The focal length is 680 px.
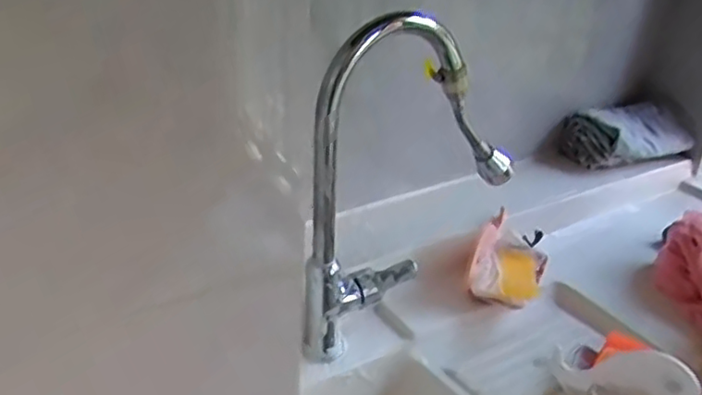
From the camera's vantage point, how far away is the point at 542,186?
1252 millimetres

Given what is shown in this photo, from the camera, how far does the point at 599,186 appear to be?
3.781 feet

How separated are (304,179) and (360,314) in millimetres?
246

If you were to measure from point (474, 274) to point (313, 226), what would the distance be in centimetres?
24.8

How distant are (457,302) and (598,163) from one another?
0.416 meters

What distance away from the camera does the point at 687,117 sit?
1232 millimetres

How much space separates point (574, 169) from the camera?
46.19 inches

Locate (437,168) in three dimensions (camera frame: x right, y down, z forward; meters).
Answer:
(0.115, -0.039, 0.920)

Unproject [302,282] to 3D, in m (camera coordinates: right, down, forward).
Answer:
(-0.053, 0.093, 0.751)

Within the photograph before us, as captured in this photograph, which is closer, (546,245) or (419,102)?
(419,102)

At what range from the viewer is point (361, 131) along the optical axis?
0.984 meters

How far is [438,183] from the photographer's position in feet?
3.058

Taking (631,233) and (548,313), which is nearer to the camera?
(548,313)

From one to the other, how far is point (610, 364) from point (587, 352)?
0.067 m

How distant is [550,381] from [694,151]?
655mm

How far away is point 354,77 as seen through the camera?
95.5 cm

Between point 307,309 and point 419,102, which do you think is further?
point 419,102

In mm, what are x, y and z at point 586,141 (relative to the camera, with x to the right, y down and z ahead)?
(390, -93, 1133)

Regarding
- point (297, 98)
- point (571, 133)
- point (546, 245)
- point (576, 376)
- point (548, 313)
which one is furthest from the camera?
point (571, 133)

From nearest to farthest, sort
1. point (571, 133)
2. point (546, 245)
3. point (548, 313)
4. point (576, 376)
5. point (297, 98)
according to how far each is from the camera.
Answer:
point (297, 98) < point (576, 376) < point (548, 313) < point (546, 245) < point (571, 133)

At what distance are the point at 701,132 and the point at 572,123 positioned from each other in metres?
0.268

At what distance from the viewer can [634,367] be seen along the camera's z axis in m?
0.700

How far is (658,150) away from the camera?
1.171 meters
